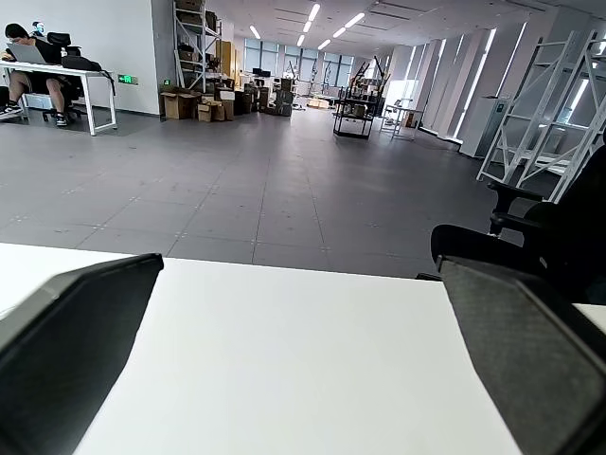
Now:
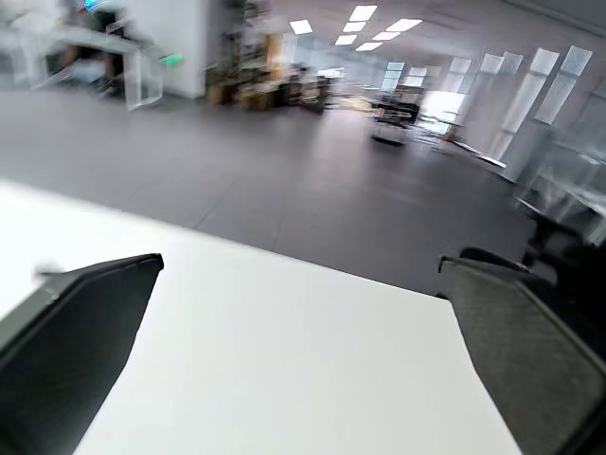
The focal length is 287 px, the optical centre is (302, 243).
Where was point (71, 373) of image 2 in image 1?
on the gripper
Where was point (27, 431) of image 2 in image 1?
on the gripper
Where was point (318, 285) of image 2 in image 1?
[296, 284]
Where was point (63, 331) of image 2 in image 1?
on the gripper
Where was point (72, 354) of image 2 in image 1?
on the gripper
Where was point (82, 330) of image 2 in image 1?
on the gripper
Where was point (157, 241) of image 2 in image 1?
hidden
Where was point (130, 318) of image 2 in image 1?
on the gripper
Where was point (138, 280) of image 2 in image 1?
on the gripper
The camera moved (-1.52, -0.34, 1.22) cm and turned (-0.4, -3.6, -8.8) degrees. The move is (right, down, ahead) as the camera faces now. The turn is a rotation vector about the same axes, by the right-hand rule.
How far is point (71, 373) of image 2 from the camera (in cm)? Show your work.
Match in image 1: it moves with the camera, so can't triangulate
Depth: about 6.0 cm
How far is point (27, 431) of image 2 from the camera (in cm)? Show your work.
Match in image 1: it moves with the camera, so can't triangulate
Depth: about 4.9 cm
